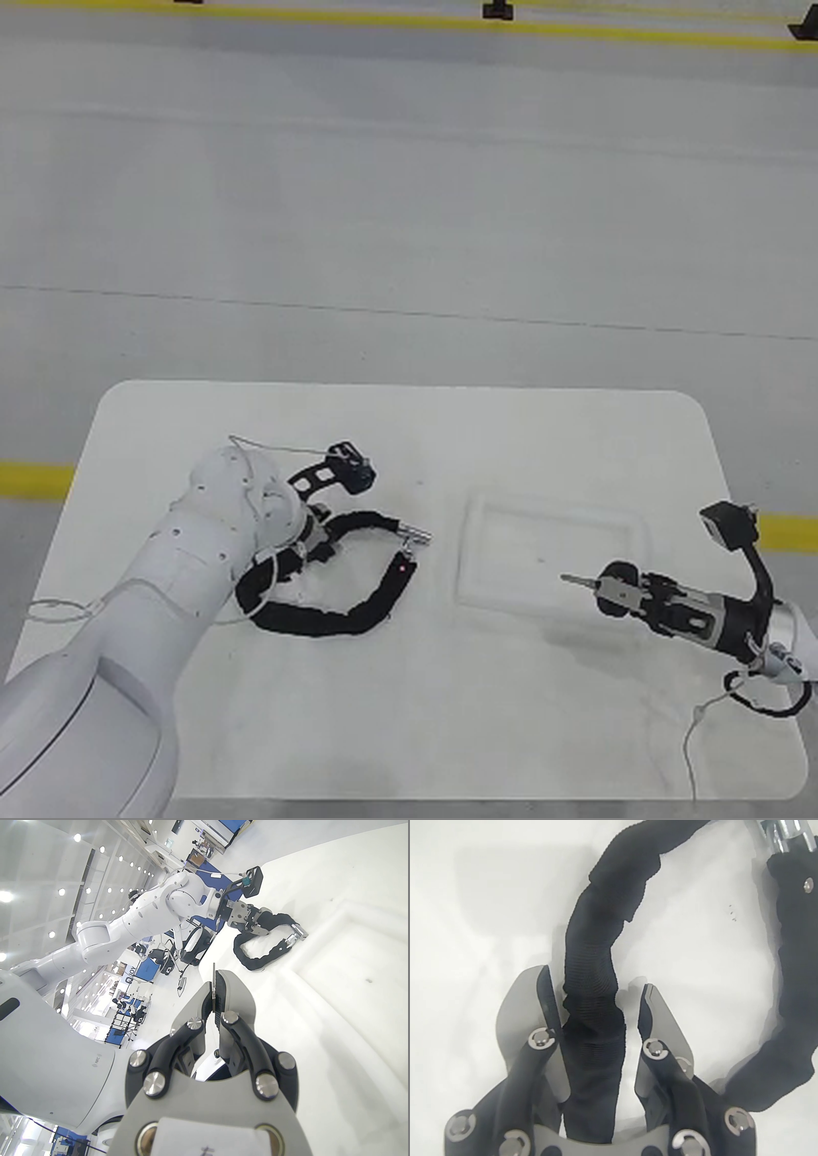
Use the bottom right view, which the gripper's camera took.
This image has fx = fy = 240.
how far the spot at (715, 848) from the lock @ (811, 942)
roughly 0.065 metres
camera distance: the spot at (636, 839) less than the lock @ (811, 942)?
yes
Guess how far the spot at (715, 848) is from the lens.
0.111 metres, roughly.
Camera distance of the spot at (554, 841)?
Somewhere near 0.107 metres.
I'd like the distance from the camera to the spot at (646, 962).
Depth: 0.130 metres.
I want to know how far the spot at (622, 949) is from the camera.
That's 0.127 metres.
